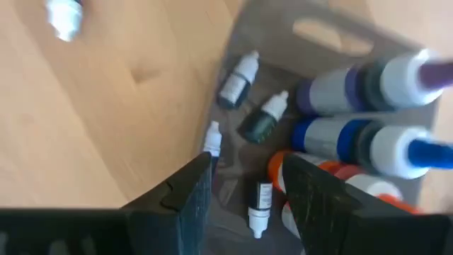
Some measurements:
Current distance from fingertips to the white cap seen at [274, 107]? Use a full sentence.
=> The white cap seen at [274, 107] lies roughly 89 mm from the fingertips.
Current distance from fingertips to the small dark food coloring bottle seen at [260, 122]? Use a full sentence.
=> The small dark food coloring bottle seen at [260, 122] lies roughly 79 mm from the fingertips.
